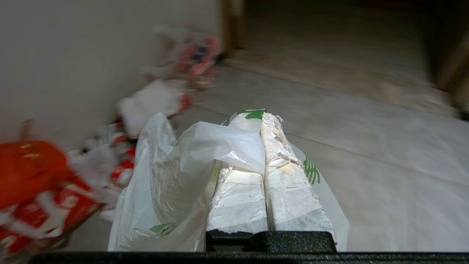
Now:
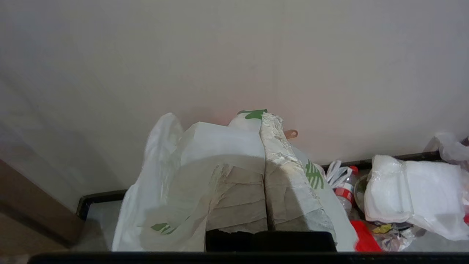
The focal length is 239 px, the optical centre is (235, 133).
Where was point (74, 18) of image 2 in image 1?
out of view
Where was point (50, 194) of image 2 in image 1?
out of view
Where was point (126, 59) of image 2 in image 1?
out of view
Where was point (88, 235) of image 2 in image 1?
out of view
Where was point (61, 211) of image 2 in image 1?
out of view
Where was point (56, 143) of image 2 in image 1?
out of view
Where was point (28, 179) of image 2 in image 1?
out of view
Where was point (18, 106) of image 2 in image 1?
out of view
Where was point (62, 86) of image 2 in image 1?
out of view
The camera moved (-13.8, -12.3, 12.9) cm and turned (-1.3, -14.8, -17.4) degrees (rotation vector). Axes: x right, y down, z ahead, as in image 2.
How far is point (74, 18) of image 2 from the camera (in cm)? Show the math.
In image 1: out of view, so can't triangulate
Depth ≈ 41.1 cm
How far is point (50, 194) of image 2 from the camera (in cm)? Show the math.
In image 1: out of view, so can't triangulate
Depth ≈ 68.2 cm
